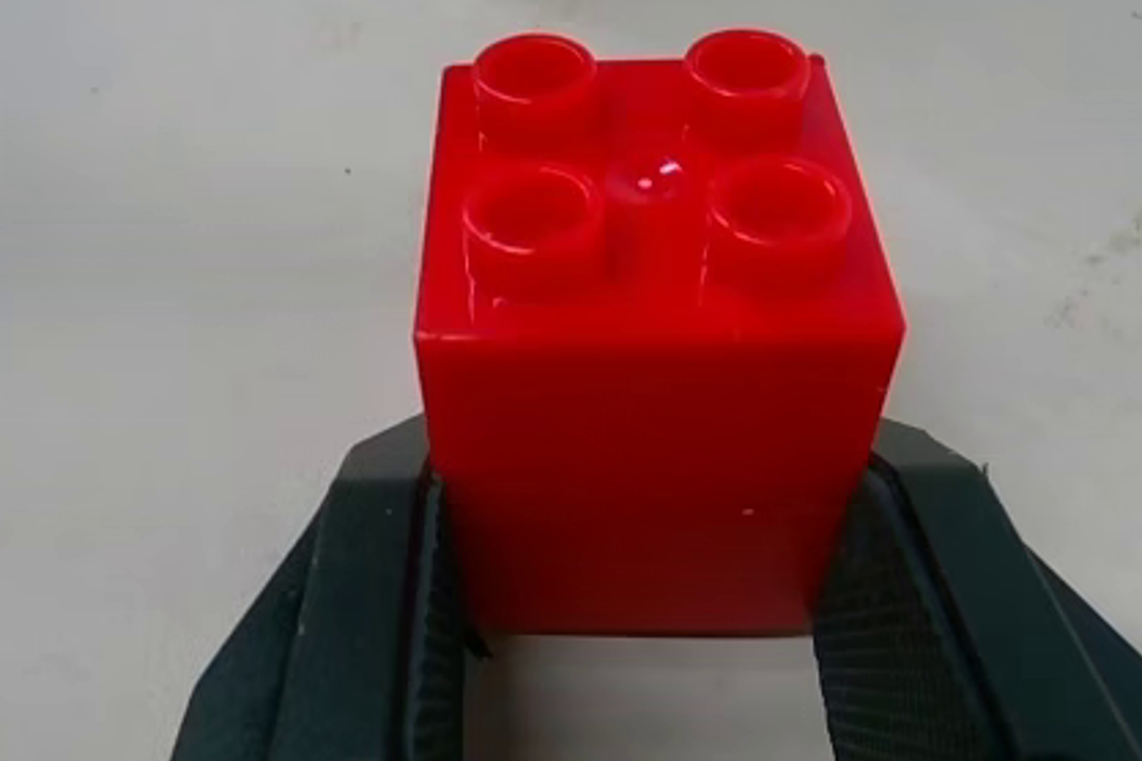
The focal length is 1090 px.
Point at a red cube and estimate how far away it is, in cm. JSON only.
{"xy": [664, 321], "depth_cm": 6.9}
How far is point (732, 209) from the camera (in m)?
0.072
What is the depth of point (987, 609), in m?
0.065
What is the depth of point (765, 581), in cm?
8.4
